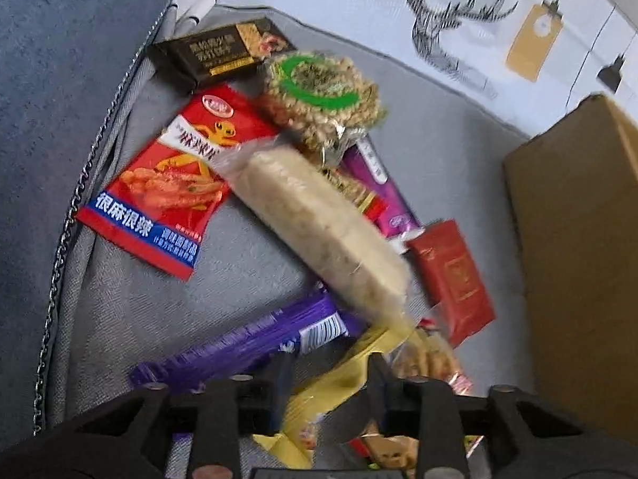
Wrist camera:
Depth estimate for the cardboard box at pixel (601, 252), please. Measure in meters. The cardboard box at pixel (601, 252) sits about 0.244 m away.
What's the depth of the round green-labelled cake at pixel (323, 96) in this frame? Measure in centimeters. I'd estimate 23.2 cm.
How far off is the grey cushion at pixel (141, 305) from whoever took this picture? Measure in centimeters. Roughly 17.0 cm.
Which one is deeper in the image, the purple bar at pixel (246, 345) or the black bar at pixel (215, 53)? The black bar, I'd say.
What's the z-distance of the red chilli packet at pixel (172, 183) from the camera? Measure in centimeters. I'd estimate 19.3 cm.
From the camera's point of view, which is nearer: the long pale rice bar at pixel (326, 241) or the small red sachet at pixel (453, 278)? The long pale rice bar, by the look of it.
